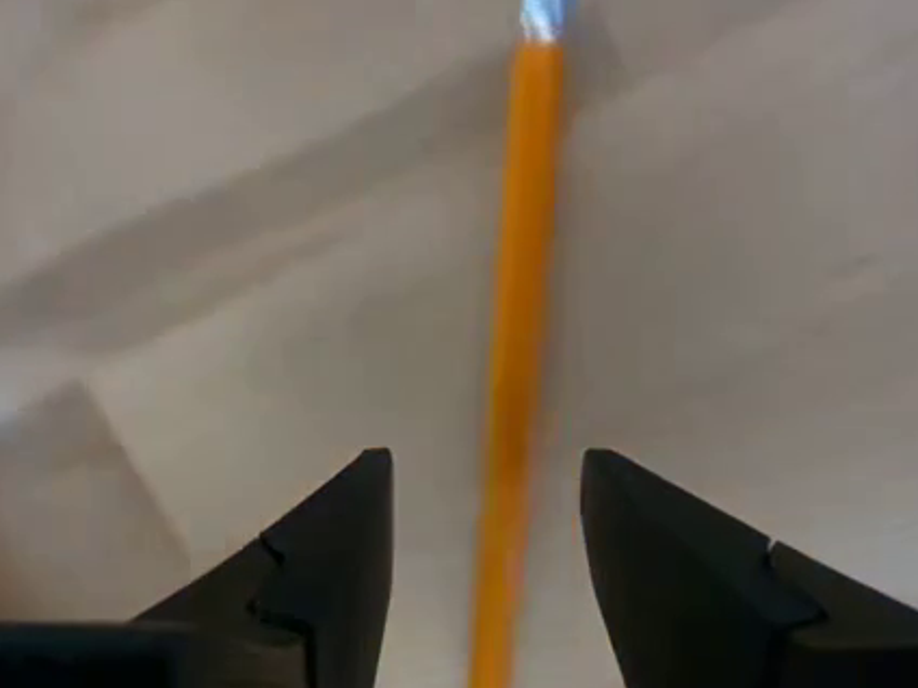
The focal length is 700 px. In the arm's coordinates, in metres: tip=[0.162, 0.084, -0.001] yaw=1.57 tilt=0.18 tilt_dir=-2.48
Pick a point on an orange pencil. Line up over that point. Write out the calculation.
Orange pencil: pixel (512, 373)
Where the gripper would land: (471, 456)
Gap right in the image ≈ 0.006 m
Gap up in the image ≈ 0.015 m
Image right, in the arm's axes = (cos(yaw), sin(yaw)) = (cos(1.57), sin(1.57)) = (0.001, 1.000)
Image up, in the arm's axes = (-sin(yaw), cos(yaw)) = (-1.000, 0.001)
Move = gap right · image right + gap up · image up = 0.006 · (0.001, 1.000) + 0.015 · (-1.000, 0.001) = (-0.015, 0.006) m
Goal = tip + move = (0.162, 0.084) + (-0.015, 0.006) = (0.147, 0.090) m
Length of the move = √((-0.015)² + 0.006²) = 0.016 m
Lined up before moving (within 0.02 m)? 0.016 < 0.02, so yes
